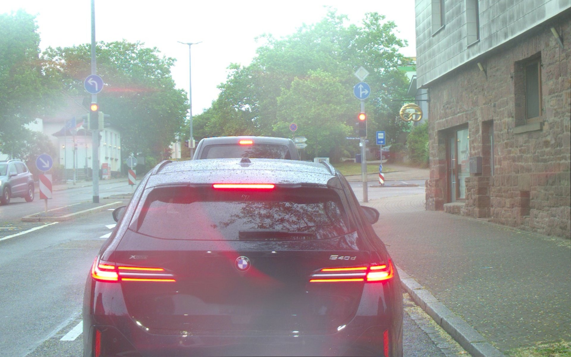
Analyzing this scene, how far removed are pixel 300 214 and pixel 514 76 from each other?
1503 centimetres

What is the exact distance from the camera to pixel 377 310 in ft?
17.5

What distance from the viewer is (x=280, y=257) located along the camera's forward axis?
5.30 m

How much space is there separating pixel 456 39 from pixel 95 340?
19.3 m

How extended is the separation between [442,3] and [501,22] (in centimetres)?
573

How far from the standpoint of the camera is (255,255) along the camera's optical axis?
533cm

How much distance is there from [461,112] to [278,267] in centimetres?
1941

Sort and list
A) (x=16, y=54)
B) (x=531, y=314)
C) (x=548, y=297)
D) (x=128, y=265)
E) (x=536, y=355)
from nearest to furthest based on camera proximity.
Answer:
(x=128, y=265), (x=536, y=355), (x=531, y=314), (x=548, y=297), (x=16, y=54)

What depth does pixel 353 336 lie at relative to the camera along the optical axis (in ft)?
17.4

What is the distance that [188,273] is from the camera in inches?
210

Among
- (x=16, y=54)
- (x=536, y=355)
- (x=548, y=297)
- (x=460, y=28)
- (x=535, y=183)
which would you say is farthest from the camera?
(x=16, y=54)

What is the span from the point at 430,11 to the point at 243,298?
22098 millimetres

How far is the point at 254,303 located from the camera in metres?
5.30

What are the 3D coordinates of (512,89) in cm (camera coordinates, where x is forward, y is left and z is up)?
(1976, -444, 164)

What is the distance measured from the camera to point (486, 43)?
20.6 metres

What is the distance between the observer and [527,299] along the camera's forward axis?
403 inches

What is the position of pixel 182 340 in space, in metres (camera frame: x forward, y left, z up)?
(5.32, 0.53, -0.86)

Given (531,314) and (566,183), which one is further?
(566,183)

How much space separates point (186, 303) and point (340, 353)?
84cm

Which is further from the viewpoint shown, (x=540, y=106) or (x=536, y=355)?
(x=540, y=106)

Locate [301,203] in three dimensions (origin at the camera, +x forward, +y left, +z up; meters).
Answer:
(5.31, -0.09, -0.15)

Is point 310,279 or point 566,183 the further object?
point 566,183

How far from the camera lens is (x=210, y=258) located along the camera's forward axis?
5.32 metres
